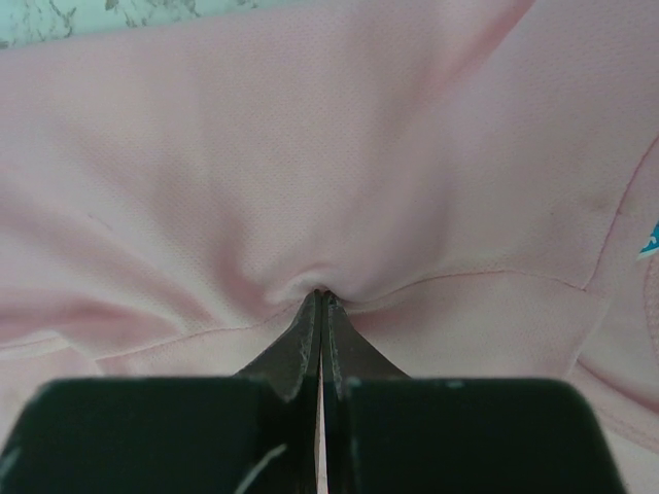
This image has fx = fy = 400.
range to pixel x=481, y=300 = 5.6in
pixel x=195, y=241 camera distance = 5.8in
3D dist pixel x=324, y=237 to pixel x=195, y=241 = 1.9in
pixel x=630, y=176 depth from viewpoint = 4.9in
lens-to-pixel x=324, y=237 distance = 5.6in
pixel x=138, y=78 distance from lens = 5.6in
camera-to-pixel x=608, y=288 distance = 5.2in
